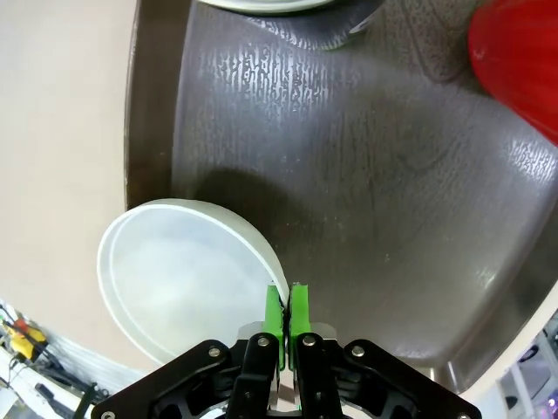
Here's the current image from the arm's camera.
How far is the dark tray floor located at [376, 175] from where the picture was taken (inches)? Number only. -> 6.6
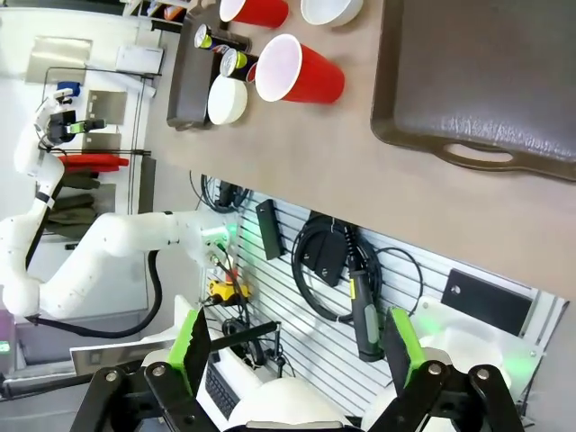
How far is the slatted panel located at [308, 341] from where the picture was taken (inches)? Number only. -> 30.2
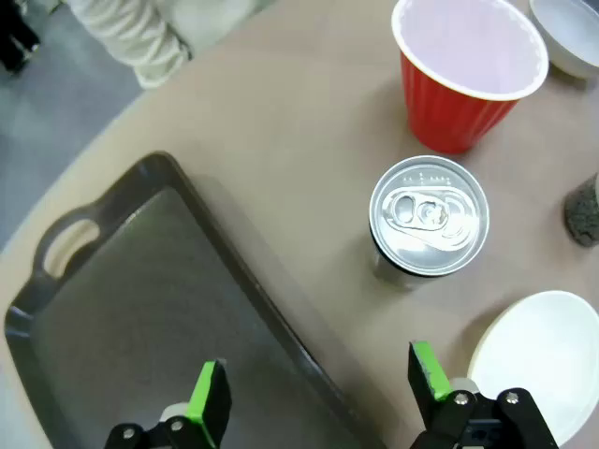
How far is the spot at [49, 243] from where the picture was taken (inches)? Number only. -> 10.2
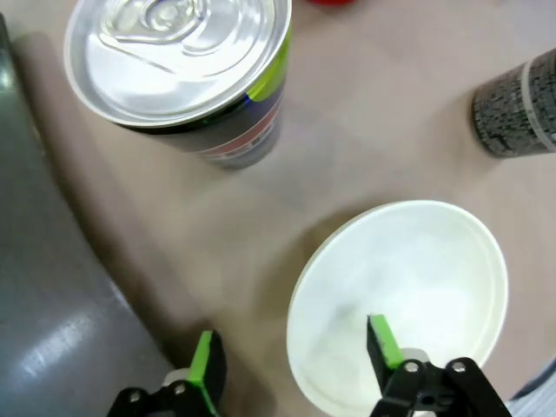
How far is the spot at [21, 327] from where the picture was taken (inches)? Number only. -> 5.6
